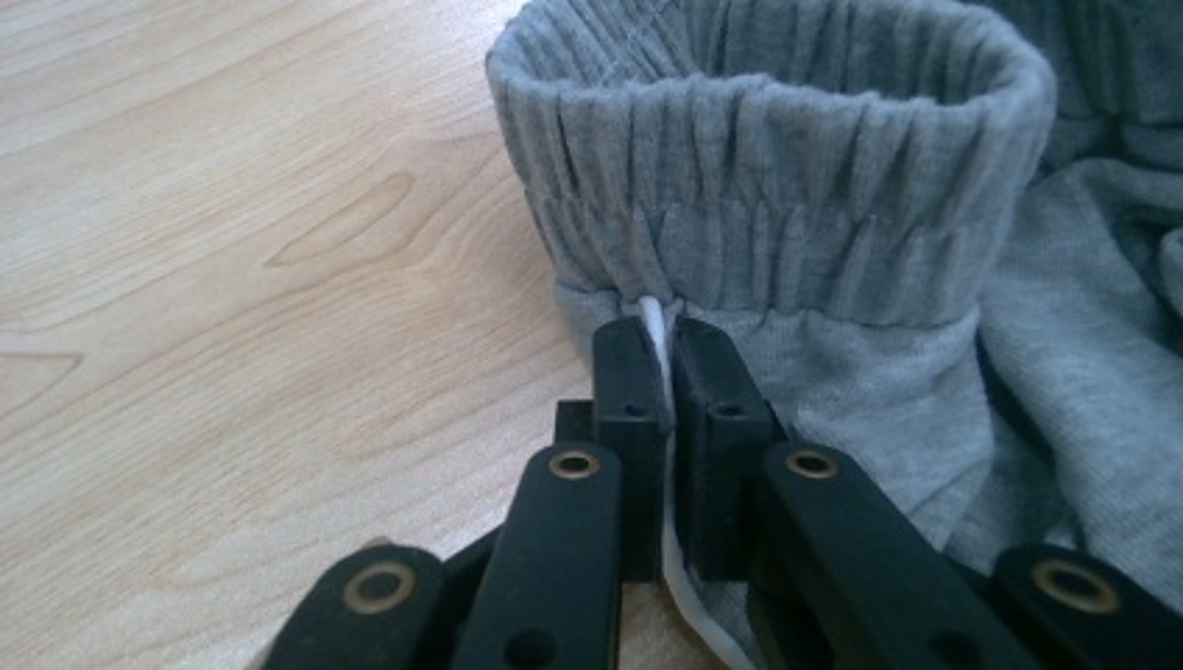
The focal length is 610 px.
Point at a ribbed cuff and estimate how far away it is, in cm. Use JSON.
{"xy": [774, 152], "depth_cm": 9.5}
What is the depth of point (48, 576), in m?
0.098
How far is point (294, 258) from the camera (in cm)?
12.8
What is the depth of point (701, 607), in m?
0.081
